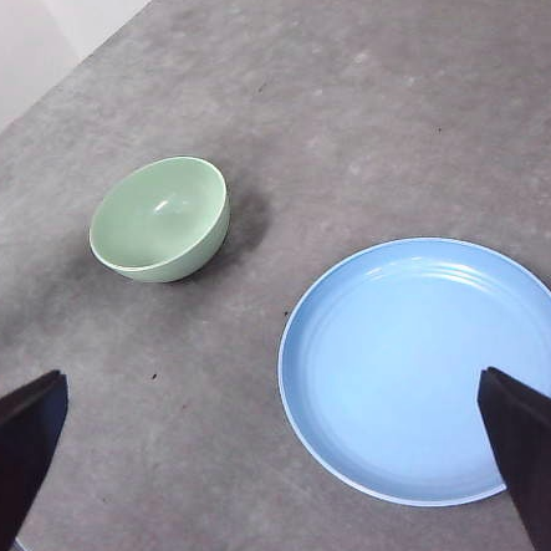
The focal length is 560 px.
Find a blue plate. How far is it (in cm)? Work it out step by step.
Position in the image: (430, 366)
Endpoints: (332, 473), (516, 264)
Size in the image = √((516 - 332)² + (473 - 264)²) = 278 px
Real size ≈ 20.1 cm
Distance = focal length × real size / size in the image = 560 × 20.1 / 278 = 40.5 cm
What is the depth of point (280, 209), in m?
0.555
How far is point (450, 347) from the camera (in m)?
0.412
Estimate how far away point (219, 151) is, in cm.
64.1
